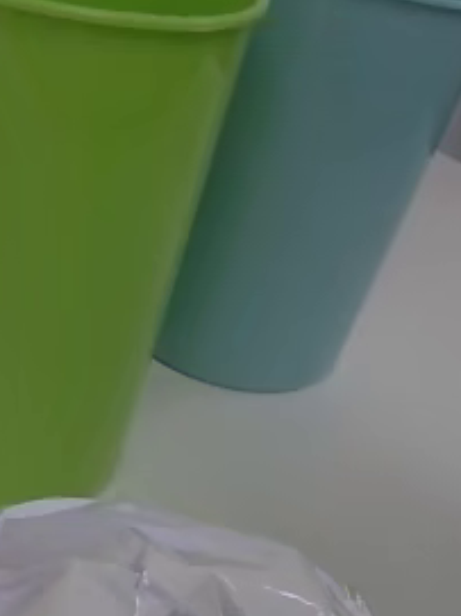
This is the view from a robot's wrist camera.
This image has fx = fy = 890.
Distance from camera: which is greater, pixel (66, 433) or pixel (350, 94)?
pixel (350, 94)
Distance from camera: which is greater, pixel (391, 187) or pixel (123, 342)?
pixel (391, 187)
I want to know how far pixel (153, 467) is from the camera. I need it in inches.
17.6 in
